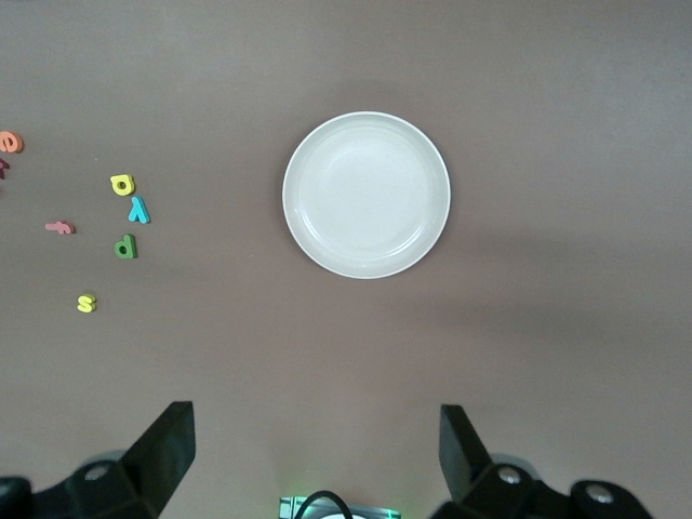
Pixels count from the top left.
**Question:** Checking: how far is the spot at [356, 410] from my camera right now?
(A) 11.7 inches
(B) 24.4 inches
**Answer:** (B) 24.4 inches

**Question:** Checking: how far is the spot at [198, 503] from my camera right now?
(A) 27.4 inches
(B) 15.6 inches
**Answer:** (A) 27.4 inches

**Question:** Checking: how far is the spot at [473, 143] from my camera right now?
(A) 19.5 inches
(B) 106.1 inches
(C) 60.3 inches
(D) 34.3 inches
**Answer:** (A) 19.5 inches

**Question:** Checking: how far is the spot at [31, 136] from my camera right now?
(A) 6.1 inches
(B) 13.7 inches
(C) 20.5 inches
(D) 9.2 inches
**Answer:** (C) 20.5 inches

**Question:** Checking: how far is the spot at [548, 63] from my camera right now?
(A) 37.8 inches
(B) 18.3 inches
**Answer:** (B) 18.3 inches

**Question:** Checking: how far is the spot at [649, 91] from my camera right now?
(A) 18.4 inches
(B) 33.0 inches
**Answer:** (A) 18.4 inches

